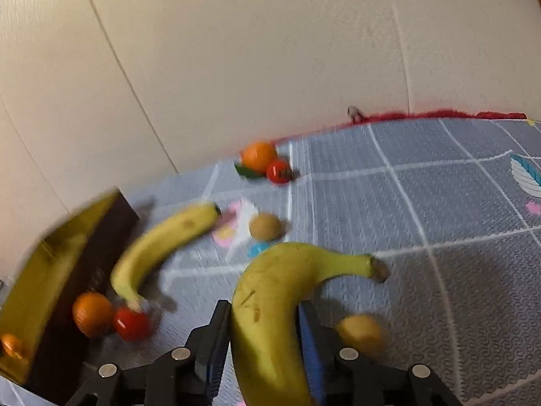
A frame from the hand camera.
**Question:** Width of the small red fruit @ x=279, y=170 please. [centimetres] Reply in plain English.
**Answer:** The real-world width of the small red fruit @ x=279, y=170 is close to 2.6 cm.

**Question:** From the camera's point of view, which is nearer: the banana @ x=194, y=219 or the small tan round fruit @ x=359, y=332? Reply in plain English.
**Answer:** Between the banana @ x=194, y=219 and the small tan round fruit @ x=359, y=332, the one that comes first in depth is the small tan round fruit.

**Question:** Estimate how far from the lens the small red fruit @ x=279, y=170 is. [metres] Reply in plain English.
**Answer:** Measured from the camera, the small red fruit @ x=279, y=170 is 0.239 m away.

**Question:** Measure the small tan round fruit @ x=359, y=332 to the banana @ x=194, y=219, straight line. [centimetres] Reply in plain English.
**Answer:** The vector from the small tan round fruit @ x=359, y=332 to the banana @ x=194, y=219 has a length of 17.1 cm.

